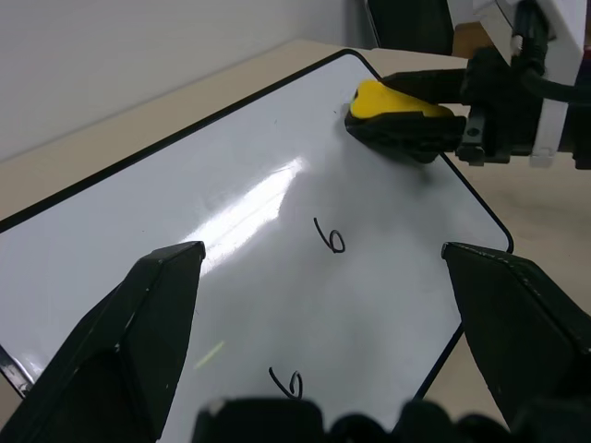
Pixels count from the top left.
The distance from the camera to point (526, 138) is 196 millimeters.
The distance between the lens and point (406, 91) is 233 millimeters.
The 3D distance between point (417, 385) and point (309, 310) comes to 73 millimeters.
